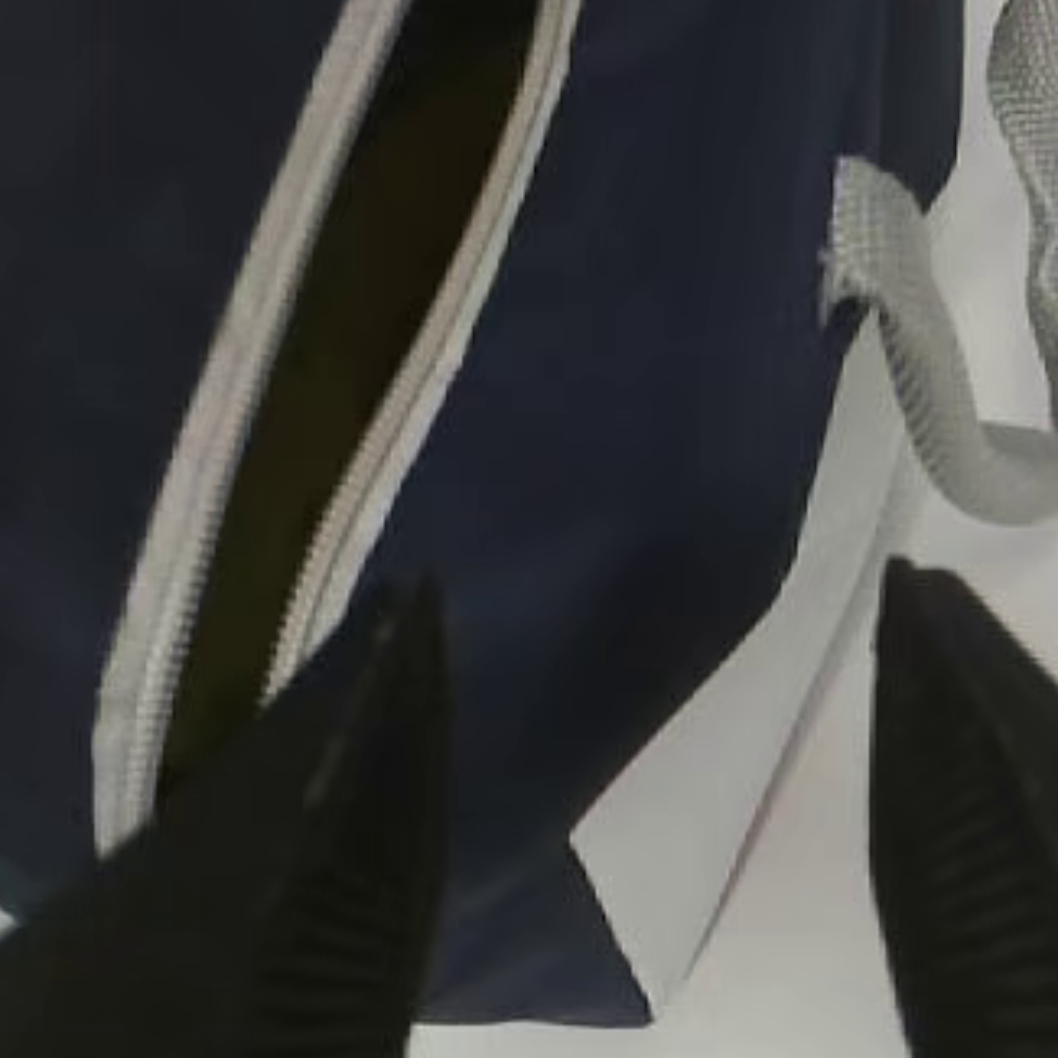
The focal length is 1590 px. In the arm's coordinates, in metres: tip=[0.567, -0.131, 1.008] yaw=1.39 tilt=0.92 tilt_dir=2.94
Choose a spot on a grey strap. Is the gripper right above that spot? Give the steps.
Grey strap: at (1010, 473)
Where the gripper would land: (611, 1003)
Error right in the image ≈ 0.058 m
Error up in the image ≈ 0.060 m
Image right, in the arm's axes = (cos(yaw), sin(yaw)) = (cos(1.39), sin(1.39)) = (0.180, 0.984)
Image up, in the arm's axes = (-sin(yaw), cos(yaw)) = (-0.984, 0.180)
Move = error right · image right + error up · image up = 0.058 · (0.180, 0.984) + 0.060 · (-0.984, 0.180) = (-0.049, 0.068) m
Goal = tip + move = (0.567, -0.131) + (-0.049, 0.068) = (0.518, -0.063) m
Distance to move = √((-0.049)² + 0.068²) = 0.084 m
Lined up (within 0.02 m)? 0.084 ≥ 0.02, so no
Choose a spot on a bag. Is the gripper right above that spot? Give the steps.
Bag: at (571, 24)
Where the gripper would land: (611, 1003)
Error right in the image ≈ -0.008 m
Error up in the image ≈ 0.105 m
Image right, in the arm's axes = (cos(yaw), sin(yaw)) = (cos(1.39), sin(1.39)) = (0.180, 0.984)
Image up, in the arm's axes = (-sin(yaw), cos(yaw)) = (-0.984, 0.180)
Move = error right · image right + error up · image up = -0.008 · (0.180, 0.984) + 0.105 · (-0.984, 0.180) = (-0.105, 0.011) m
Goal = tip + move = (0.567, -0.131) + (-0.105, 0.011) = (0.462, -0.120) m
Distance to move = √((-0.105)² + 0.011²) = 0.106 m
Lined up (within 0.02 m)? 0.106 ≥ 0.02, so no
